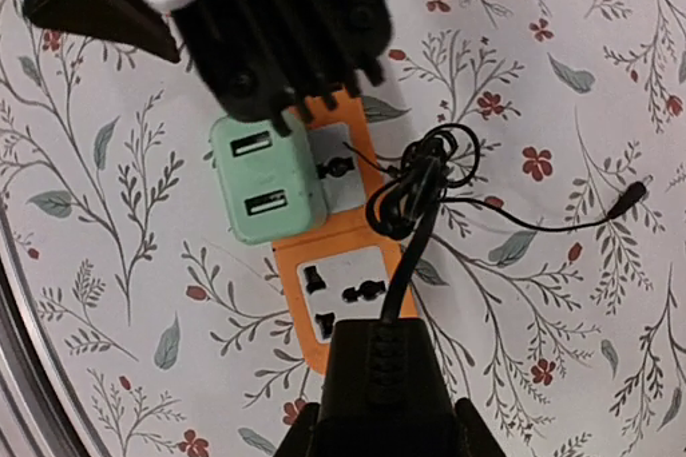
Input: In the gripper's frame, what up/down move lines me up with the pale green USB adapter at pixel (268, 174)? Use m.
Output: The gripper should go 0.036 meters up.
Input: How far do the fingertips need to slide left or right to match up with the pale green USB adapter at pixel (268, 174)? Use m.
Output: Something like 0.034 meters to the left.
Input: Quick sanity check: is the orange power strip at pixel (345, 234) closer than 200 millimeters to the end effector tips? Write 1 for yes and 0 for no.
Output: 1
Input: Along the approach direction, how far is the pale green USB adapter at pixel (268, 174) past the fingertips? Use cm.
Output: Something like 5.7 centimeters.
